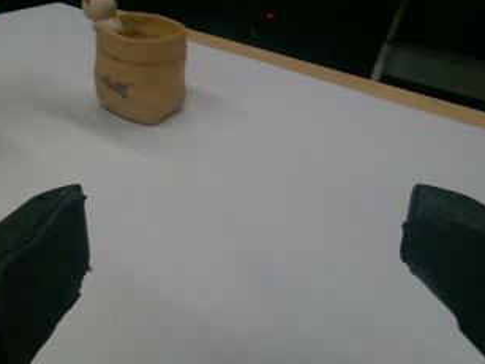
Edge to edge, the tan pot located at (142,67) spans 7.7 centimeters.
